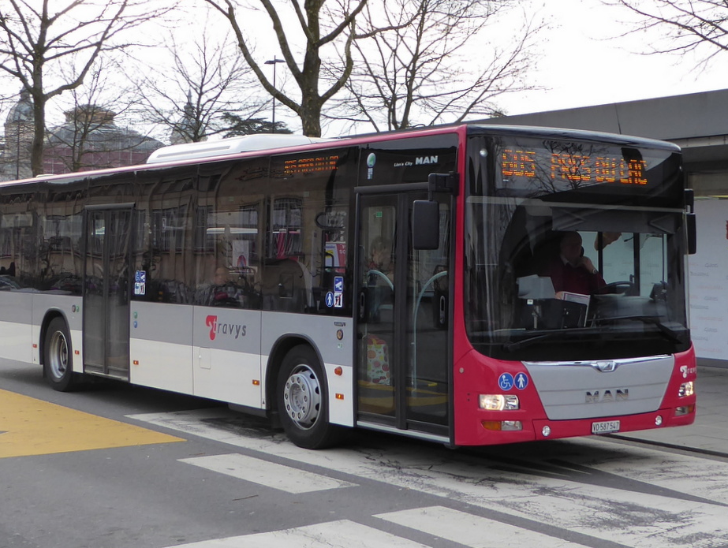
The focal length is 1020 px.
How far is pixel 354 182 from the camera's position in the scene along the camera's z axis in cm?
914

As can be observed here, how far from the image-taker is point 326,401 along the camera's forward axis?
9.36m

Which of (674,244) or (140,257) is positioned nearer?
(674,244)

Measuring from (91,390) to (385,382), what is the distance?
6932 millimetres

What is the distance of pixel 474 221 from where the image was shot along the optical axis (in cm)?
799

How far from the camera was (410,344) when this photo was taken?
334 inches

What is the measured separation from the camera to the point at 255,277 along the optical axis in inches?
405

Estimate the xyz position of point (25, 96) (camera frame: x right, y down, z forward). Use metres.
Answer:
(-9.61, -5.04, 29.08)

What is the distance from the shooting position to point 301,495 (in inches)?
301

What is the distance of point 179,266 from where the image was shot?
11.5m

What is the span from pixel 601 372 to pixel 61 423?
611cm

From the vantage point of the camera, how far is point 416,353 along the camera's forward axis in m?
8.42

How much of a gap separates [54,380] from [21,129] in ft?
108

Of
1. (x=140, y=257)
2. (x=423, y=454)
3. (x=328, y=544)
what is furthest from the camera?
(x=140, y=257)

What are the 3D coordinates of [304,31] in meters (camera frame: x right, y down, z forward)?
(-1.21, -4.90, 20.71)

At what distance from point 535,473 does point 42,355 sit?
27.4 feet

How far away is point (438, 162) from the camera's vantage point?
27.3ft

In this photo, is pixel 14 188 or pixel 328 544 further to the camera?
pixel 14 188

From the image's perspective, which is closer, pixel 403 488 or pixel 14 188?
pixel 403 488

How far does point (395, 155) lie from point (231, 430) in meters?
3.81

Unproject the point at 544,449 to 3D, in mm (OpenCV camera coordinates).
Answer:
(1753, 1699, 9886)

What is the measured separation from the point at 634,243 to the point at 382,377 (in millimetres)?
2443

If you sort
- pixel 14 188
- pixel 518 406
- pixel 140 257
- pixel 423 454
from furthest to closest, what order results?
pixel 14 188
pixel 140 257
pixel 423 454
pixel 518 406
